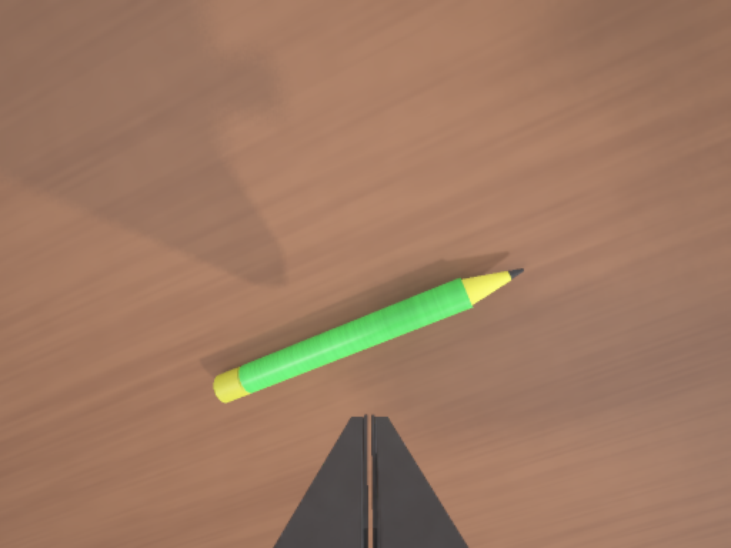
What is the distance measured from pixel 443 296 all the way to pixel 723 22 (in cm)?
11.4

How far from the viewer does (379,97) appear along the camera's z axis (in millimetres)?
138

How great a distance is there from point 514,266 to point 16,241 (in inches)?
7.00

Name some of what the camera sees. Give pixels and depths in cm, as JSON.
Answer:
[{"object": "marker", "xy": [359, 334], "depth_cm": 16.1}]

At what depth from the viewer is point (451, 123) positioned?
0.463 ft

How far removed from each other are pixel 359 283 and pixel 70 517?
0.19 meters

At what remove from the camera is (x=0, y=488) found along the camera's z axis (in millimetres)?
210

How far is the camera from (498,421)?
190 millimetres

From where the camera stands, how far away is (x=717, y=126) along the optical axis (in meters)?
0.14

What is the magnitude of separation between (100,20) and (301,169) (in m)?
0.07

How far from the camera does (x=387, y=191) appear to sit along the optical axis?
150 millimetres

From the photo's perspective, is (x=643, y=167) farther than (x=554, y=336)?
No

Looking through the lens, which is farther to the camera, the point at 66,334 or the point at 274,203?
the point at 66,334

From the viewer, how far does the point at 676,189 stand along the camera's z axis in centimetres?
14.9

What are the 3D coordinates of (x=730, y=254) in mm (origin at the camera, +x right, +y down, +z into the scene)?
(129, -7, 158)

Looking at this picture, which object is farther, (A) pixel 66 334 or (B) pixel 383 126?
(A) pixel 66 334

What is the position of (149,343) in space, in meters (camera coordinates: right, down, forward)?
(-0.085, 0.027, 0.176)

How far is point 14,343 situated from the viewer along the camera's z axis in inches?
6.95
